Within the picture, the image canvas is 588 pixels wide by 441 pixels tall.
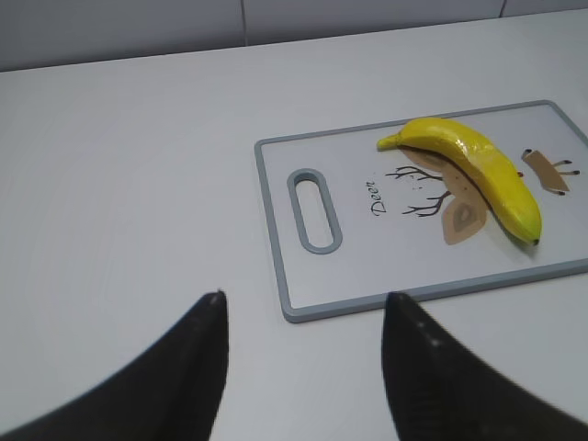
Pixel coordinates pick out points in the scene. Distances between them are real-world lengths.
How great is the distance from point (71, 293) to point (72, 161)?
186mm

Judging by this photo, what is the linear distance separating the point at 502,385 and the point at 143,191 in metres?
0.459

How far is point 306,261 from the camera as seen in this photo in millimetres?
413

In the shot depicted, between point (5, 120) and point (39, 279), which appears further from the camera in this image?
point (5, 120)

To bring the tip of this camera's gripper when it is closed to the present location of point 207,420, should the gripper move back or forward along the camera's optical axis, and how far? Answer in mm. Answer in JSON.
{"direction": "back", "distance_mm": 21}

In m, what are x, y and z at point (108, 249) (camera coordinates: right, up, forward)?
(-0.181, -0.041, 0.439)

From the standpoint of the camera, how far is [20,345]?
0.377 metres

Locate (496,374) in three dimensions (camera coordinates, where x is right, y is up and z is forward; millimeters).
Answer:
(36, -30, 81)

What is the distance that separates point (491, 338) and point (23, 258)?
42.7cm

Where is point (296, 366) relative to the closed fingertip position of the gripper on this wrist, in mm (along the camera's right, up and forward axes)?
(-2, -92, 233)

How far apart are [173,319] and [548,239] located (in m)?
0.344

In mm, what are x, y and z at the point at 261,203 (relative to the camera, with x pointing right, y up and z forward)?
(-36, 4, 468)

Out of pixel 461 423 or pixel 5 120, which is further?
pixel 5 120

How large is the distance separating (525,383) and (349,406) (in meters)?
0.131

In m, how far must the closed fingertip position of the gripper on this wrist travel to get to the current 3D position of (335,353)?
0.255

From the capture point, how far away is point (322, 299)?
386 millimetres

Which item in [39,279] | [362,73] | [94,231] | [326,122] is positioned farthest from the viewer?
[362,73]

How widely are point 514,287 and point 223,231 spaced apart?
10.59 inches

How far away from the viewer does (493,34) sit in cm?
66.1

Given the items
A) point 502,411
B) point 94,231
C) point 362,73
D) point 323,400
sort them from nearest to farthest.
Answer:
point 502,411, point 323,400, point 94,231, point 362,73

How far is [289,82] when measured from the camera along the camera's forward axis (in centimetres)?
61.0

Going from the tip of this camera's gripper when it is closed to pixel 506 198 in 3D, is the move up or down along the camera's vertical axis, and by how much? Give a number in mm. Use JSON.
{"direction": "up", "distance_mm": 40}

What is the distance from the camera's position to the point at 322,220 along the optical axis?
44.5 centimetres

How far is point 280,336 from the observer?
1.215 ft

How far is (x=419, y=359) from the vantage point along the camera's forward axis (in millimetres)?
91

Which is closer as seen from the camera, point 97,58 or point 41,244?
point 41,244

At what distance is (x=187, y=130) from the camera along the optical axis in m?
0.555
